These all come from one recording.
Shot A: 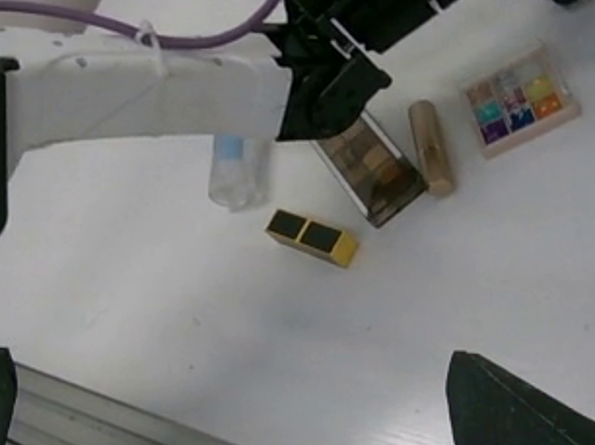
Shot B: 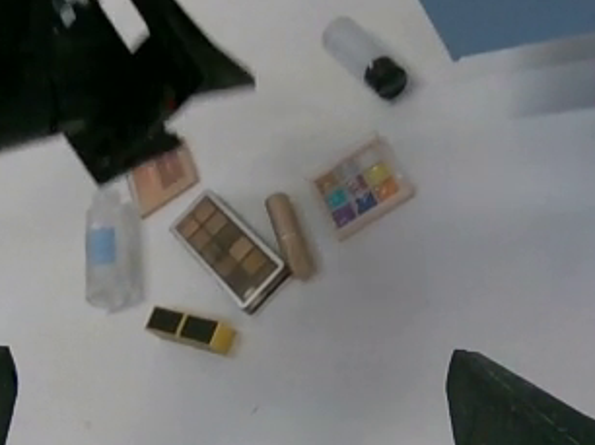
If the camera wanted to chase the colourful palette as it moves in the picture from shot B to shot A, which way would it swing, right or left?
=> Right
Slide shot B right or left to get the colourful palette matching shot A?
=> Right
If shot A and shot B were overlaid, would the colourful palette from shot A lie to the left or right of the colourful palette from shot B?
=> Right
